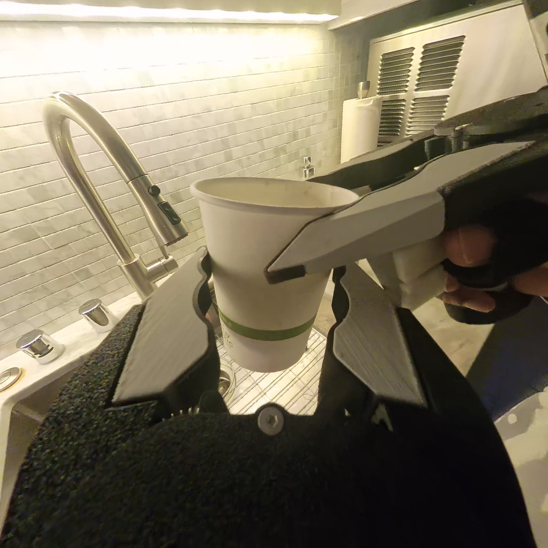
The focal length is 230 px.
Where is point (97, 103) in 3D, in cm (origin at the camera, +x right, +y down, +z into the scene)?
(-31.6, -30.5, 41.2)

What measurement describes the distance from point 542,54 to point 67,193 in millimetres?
612

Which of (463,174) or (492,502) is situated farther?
(463,174)

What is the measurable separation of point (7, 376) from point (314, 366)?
1.981 ft

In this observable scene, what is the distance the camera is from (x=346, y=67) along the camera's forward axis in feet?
2.419

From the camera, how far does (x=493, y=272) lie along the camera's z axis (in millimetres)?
95

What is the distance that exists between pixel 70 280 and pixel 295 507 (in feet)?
2.065

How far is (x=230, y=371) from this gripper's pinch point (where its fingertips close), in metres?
0.509

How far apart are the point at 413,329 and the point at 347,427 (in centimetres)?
4.7

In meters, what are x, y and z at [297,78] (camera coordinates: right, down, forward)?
(0.066, -0.548, 0.643)

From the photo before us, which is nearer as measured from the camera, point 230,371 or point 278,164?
point 230,371

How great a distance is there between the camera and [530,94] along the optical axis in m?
0.117

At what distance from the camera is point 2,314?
0.441m

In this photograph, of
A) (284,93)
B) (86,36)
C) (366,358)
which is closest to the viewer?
(366,358)

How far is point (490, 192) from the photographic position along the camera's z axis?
7.2cm

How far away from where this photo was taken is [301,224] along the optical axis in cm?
9.2

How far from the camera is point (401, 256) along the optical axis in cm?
8.9

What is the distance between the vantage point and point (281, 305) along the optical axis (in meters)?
0.119

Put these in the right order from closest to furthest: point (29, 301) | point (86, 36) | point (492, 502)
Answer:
1. point (492, 502)
2. point (86, 36)
3. point (29, 301)

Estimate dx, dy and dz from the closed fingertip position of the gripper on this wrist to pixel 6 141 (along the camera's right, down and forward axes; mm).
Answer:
(-423, -195, 212)

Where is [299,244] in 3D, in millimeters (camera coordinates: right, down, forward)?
(10, -11, 87)

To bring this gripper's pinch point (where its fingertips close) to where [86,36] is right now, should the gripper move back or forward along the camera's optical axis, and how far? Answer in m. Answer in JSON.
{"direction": "forward", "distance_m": 0.220}

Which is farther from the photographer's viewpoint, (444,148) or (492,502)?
(444,148)

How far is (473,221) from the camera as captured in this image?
85mm

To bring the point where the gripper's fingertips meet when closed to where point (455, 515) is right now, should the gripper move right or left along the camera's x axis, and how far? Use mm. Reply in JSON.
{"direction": "right", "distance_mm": 31}

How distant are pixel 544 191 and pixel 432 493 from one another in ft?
0.328

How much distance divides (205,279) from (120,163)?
25.4 centimetres
